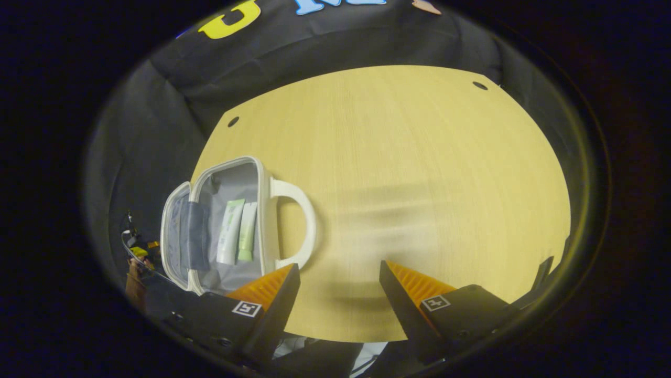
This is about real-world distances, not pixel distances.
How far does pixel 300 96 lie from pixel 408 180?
408 mm

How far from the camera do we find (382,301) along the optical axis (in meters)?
0.178

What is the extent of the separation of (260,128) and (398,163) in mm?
369

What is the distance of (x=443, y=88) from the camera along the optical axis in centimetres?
28.3

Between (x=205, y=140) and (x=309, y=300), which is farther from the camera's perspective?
(x=205, y=140)

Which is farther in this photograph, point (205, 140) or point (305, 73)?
point (205, 140)

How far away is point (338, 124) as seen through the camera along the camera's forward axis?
316mm

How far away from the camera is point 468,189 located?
201mm

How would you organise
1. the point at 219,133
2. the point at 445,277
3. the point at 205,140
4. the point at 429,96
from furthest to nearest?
the point at 205,140, the point at 219,133, the point at 429,96, the point at 445,277

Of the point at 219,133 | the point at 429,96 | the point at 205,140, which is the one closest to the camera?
the point at 429,96

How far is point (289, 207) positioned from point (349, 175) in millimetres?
114

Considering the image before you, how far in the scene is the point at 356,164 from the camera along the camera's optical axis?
0.268 m

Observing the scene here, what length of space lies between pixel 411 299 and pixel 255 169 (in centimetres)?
28.0

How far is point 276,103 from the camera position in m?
0.435

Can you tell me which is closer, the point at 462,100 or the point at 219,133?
the point at 462,100

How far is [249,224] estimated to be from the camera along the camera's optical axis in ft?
0.860

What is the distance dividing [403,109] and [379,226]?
0.876ft

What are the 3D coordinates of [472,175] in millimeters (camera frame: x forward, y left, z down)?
(205, -220, -32)

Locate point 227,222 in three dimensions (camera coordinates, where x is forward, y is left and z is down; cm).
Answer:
(26.2, 20.3, 6.3)

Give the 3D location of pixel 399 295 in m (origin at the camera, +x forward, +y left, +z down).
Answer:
(0.094, -0.045, 0.083)

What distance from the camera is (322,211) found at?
0.252m

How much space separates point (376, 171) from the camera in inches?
9.99

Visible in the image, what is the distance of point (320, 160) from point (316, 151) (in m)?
0.027
